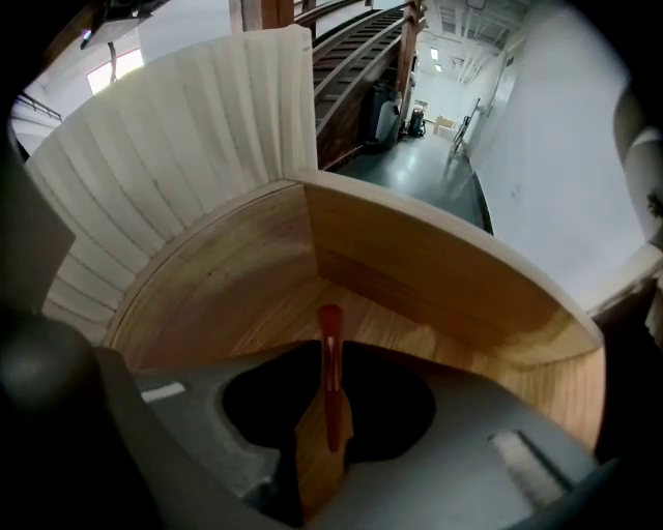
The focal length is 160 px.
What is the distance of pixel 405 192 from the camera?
1.301 metres

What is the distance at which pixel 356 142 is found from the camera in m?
1.373

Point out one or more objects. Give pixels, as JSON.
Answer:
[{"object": "open curved wooden drawer", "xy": [413, 270]}, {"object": "thin red makeup stick", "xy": [328, 357]}]

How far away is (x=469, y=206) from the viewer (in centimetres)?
129.6

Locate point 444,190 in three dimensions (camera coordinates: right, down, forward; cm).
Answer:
(123.3, -80.6, 139.4)

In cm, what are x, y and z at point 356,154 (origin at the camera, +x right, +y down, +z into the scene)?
(27.5, -121.2, 150.0)

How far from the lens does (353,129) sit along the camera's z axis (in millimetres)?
1196

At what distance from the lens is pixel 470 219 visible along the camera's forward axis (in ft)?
3.879

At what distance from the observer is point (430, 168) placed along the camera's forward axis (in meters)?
1.659

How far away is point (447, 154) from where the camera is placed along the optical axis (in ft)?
7.120

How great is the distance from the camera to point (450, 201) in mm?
1305
